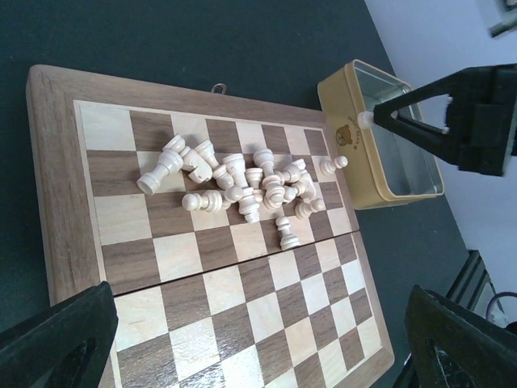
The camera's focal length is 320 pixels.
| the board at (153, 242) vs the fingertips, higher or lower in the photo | Higher. |
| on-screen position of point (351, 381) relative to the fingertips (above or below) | Below. |
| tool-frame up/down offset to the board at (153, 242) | Down 0.042 metres. |
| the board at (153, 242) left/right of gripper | Left. |
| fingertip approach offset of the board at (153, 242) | 0.096 metres. |
